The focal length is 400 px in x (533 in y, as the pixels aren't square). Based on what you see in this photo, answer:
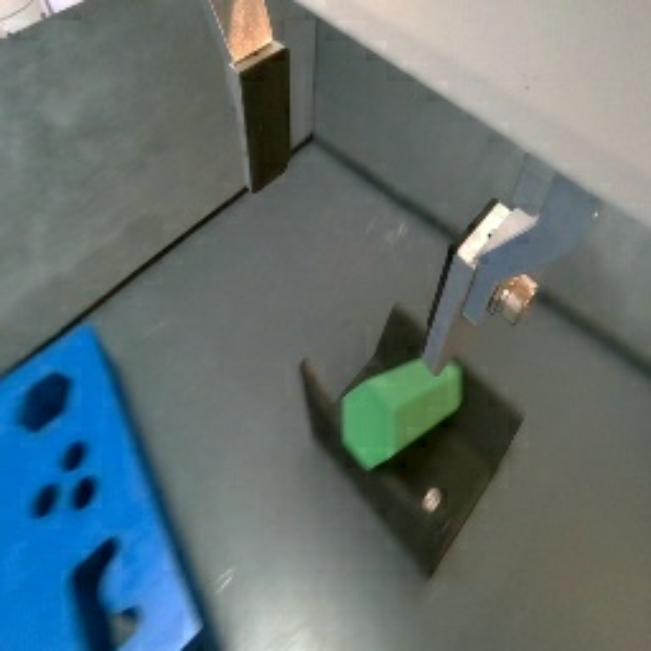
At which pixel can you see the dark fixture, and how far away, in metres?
(461, 479), 0.292 metres

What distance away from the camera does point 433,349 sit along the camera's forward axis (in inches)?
4.98

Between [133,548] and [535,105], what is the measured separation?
271 millimetres

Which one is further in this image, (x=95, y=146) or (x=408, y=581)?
(x=95, y=146)

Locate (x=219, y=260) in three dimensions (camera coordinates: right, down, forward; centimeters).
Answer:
(-10.9, -5.7, 44.4)

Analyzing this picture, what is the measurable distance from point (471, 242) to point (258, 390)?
0.273 metres

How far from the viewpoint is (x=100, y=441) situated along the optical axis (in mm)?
287

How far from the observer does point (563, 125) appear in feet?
0.204

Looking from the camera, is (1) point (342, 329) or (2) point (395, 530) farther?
(1) point (342, 329)

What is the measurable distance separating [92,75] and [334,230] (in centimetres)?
28.5

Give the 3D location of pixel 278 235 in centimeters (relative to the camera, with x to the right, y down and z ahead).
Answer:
(-4.5, -8.0, 45.6)

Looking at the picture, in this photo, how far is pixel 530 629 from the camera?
0.249 meters

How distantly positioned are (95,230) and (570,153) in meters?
0.456

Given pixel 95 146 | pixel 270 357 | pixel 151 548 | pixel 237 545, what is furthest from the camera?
pixel 95 146

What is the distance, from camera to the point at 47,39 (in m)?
0.400

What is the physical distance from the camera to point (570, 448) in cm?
30.2

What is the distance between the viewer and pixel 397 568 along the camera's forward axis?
273mm

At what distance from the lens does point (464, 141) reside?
0.413m
